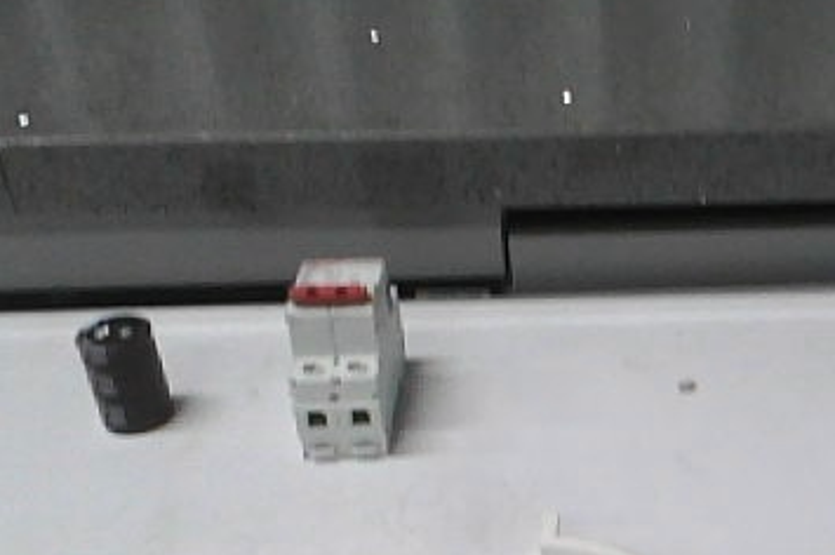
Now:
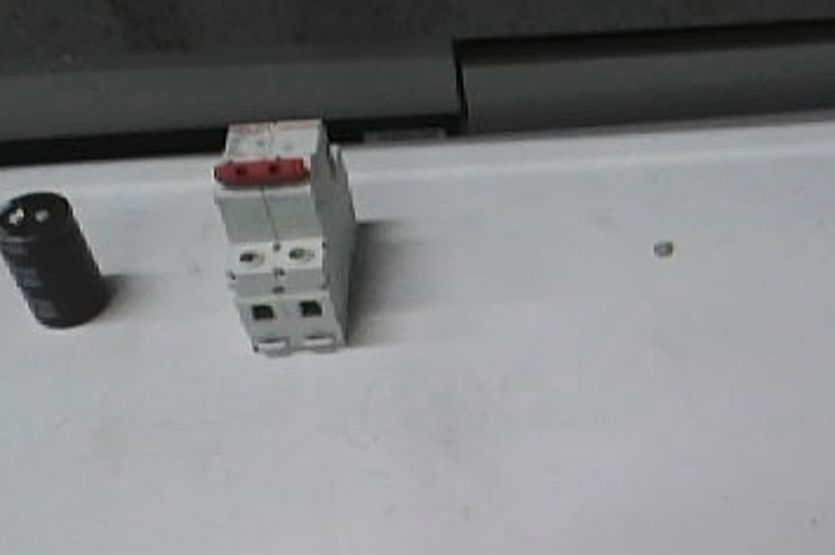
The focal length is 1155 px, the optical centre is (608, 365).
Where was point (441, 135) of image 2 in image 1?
[485, 294]
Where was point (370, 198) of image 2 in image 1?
[418, 340]
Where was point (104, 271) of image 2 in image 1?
[173, 391]
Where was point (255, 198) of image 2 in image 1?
[321, 317]
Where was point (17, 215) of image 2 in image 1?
[103, 331]
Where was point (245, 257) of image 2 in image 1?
[307, 368]
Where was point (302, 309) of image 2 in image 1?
[353, 417]
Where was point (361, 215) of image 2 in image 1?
[409, 352]
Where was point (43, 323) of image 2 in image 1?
[111, 429]
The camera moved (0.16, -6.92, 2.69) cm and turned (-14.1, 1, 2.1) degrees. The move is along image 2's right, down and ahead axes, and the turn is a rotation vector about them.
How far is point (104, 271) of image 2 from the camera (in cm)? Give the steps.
In image 1: (173, 391)
Lens distortion: small
Corrected for the turn = (173, 391) rotated by (14.1, -1, -2.1) degrees = (135, 119)
Shift in y = 119 - 271 = -152 px
Pixels from centre = 119 - 365 = -246 px
Depth = (focal length · move down - pixels from centre · move ahead) / shift = (1155 · (-6.92) - (-246) · 2.69) / (-152) = (-7992.6 - (-661.74)) / (-152) = -7330.86 / (-152) = 48.2 cm
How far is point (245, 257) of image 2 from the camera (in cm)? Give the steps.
In image 1: (307, 368)
Lens distortion: small
Corrected for the turn = (307, 368) rotated by (14.1, -1, -2.1) degrees = (271, 89)
Shift in y = 89 - 257 = -168 px
Pixels from centre = 89 - 365 = -276 px
Depth = (focal length · move down - pixels from centre · move ahead) / shift = (1155 · (-6.92) - (-276) · 2.69) / (-168) = (-7992.6 - (-742.44)) / (-168) = -7250.16 / (-168) = 43.2 cm
